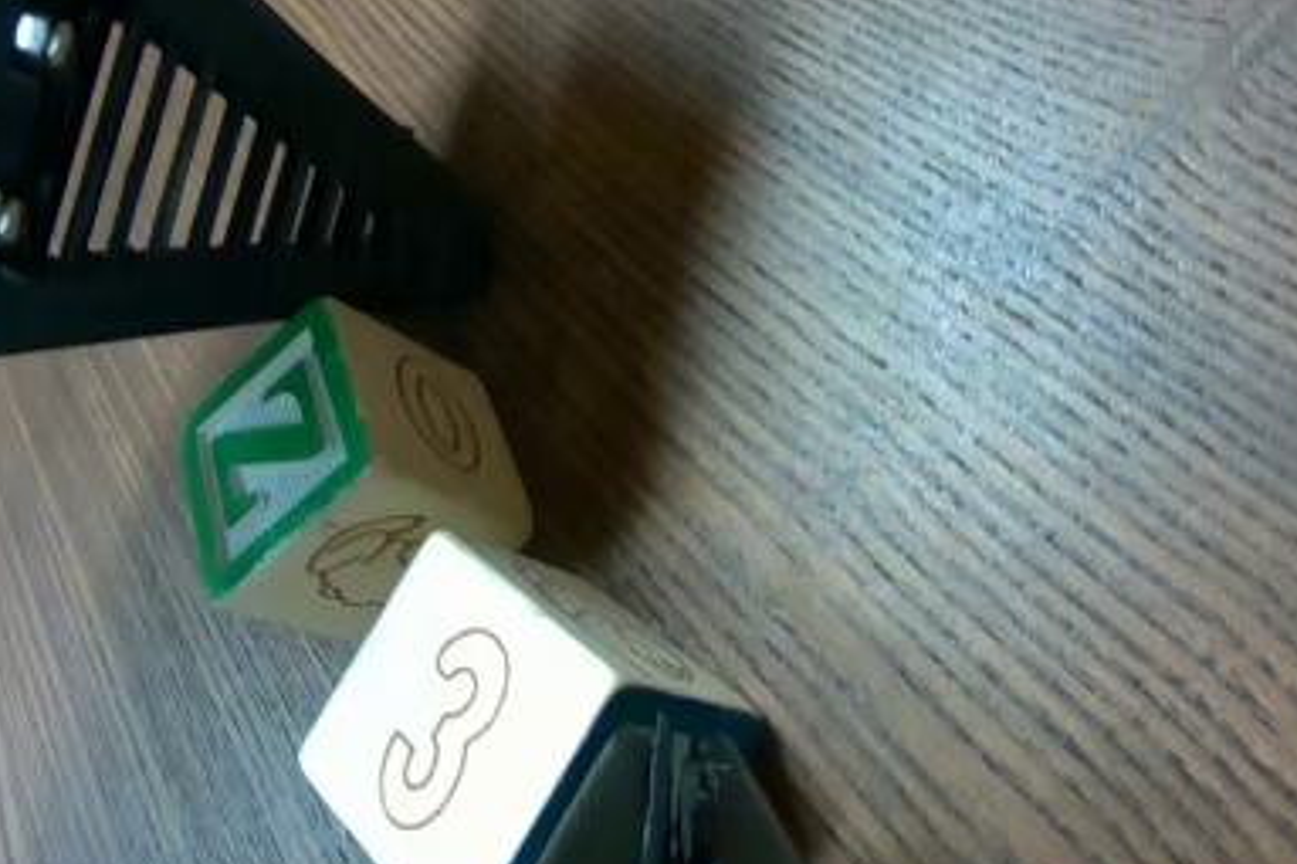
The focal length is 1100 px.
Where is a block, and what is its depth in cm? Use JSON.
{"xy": [350, 455], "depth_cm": 12.4}
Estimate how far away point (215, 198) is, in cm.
14.4
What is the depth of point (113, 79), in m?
0.133
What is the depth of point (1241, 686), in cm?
9.5
